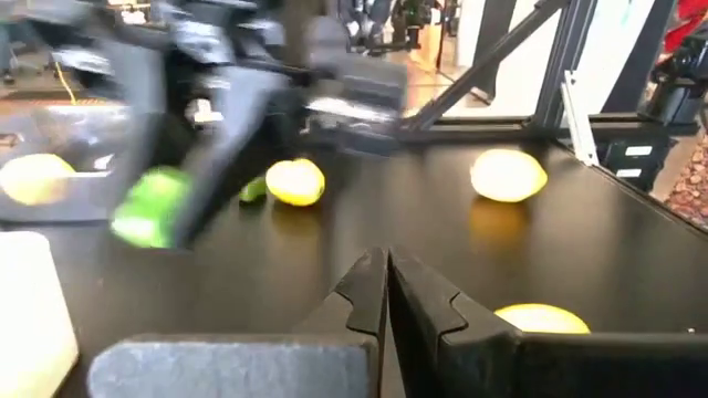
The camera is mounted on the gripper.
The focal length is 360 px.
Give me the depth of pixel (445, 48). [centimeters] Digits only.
502
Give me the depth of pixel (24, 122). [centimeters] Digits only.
41
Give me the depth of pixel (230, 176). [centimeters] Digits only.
16
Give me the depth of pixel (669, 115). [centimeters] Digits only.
62
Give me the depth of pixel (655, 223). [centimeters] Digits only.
38
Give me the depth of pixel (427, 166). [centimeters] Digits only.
49
